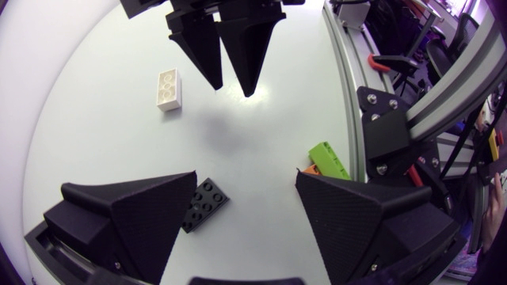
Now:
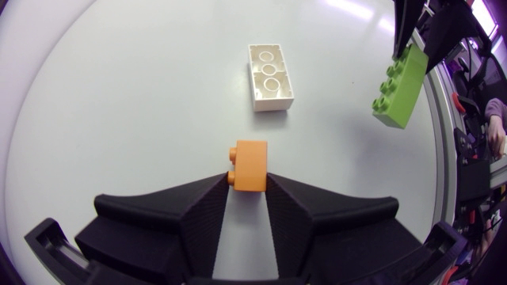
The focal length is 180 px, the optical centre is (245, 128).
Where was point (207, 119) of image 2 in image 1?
[141, 120]
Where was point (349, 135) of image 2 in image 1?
[223, 115]
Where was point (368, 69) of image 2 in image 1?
hidden
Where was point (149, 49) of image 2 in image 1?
[115, 85]
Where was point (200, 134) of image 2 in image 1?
[137, 129]
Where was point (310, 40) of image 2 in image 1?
hidden
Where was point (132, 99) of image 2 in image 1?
[107, 116]
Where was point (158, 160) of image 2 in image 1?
[119, 146]
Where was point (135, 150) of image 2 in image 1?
[108, 143]
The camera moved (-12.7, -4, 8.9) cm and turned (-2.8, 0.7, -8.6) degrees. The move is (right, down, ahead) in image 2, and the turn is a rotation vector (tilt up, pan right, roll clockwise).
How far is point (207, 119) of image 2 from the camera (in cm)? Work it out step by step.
In image 1: (141, 120)
Lens distortion: too large to triangulate
Depth ≈ 15.4 cm
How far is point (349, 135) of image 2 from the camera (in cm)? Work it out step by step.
In image 1: (223, 115)
Lens distortion: too large to triangulate
Depth ≈ 14.9 cm
